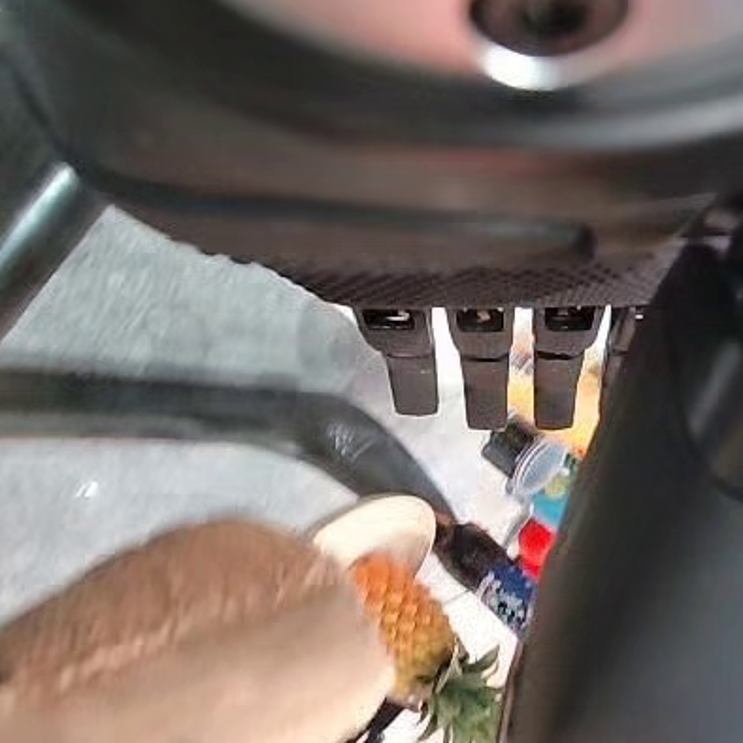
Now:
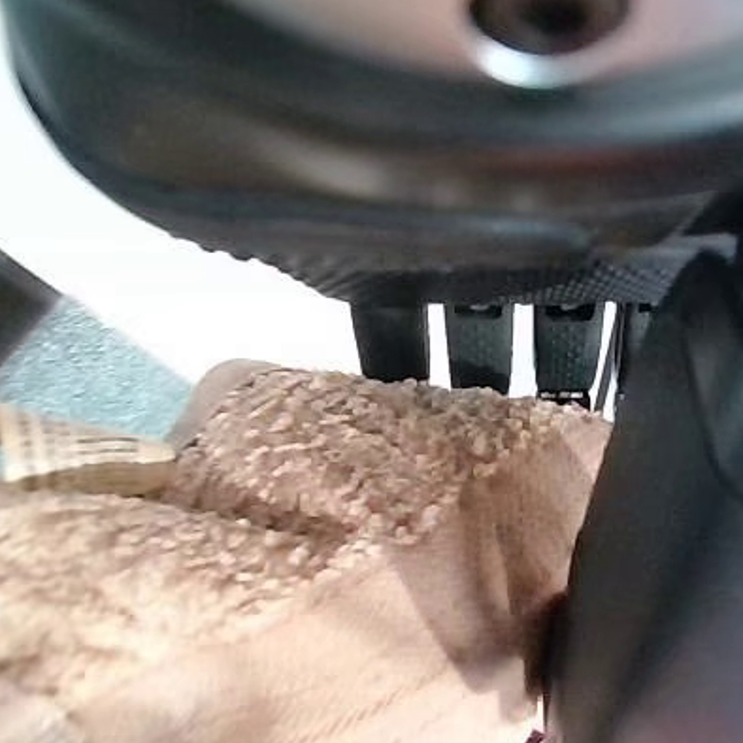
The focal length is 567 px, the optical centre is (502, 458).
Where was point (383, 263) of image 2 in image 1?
on the gripper
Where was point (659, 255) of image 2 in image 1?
on the gripper
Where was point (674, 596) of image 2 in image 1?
on the gripper
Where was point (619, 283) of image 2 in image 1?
on the gripper
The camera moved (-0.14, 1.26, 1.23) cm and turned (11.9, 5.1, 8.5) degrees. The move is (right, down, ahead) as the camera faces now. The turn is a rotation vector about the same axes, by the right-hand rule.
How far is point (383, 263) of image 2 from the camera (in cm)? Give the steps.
In image 1: it moves with the camera, so can't triangulate
Estimated depth ~ 6.8 cm
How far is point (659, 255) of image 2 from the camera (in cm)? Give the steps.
In image 1: it moves with the camera, so can't triangulate
Estimated depth ~ 6.5 cm
